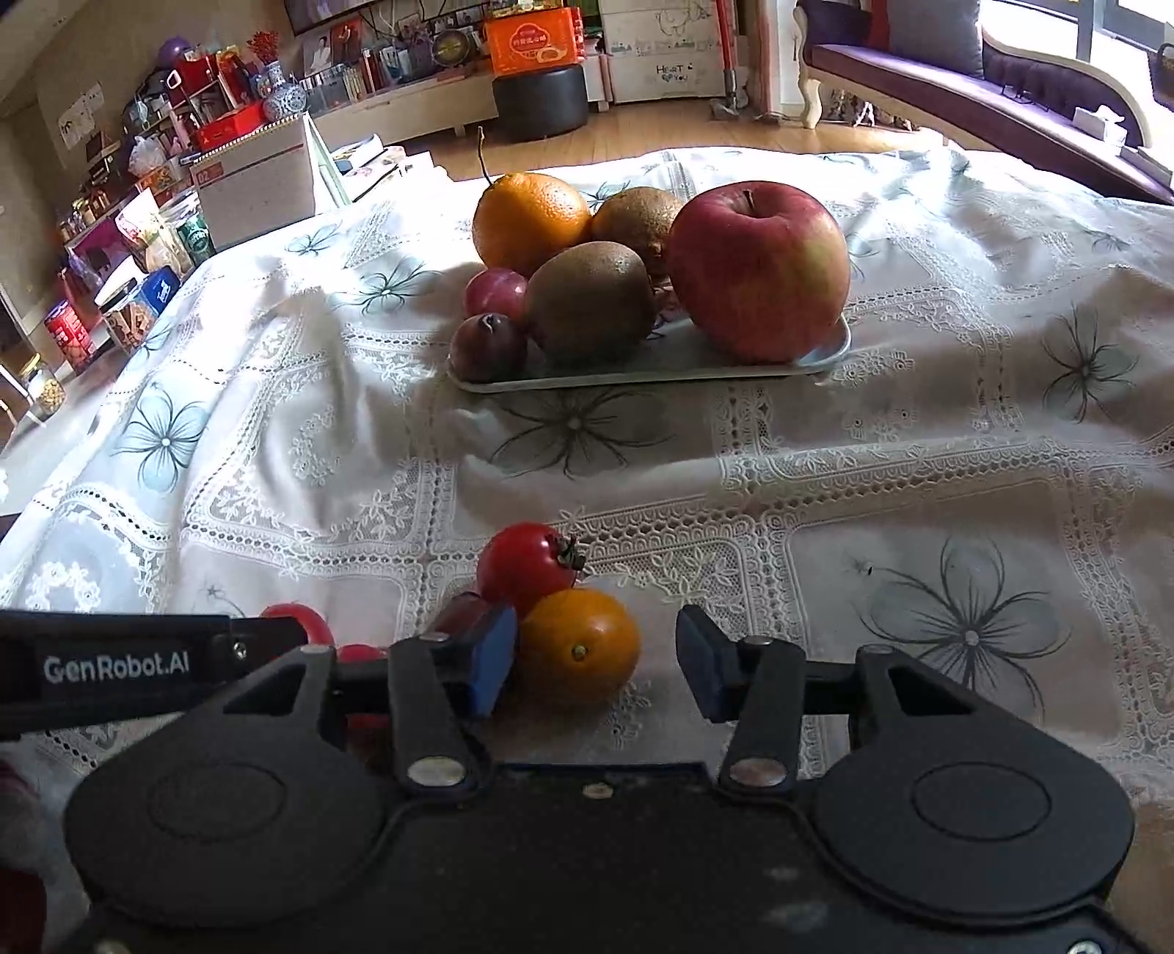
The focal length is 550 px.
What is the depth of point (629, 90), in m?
2.168
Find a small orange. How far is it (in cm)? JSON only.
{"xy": [577, 641], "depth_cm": 15.7}
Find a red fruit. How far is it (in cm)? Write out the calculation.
Location: (527, 561)
Endpoints: (481, 595), (567, 538)
Apparent span = sqrt((567 - 481)^2 + (595 - 538)^2) = 103 px
Physical span: about 3.6 cm
Distance from the camera = focal length * physical span / apparent span = 550 * 3.6 / 103 = 19.2 cm
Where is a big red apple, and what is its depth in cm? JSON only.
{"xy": [760, 269], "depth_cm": 18.4}
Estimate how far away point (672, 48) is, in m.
1.975
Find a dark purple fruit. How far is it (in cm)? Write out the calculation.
Location: (486, 349)
Endpoints: (488, 313), (488, 382)
Apparent span = 382 - 313 = 69 px
Physical span: about 3.1 cm
Distance from the camera = focal length * physical span / apparent span = 550 * 3.1 / 69 = 24.7 cm
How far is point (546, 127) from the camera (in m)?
1.943
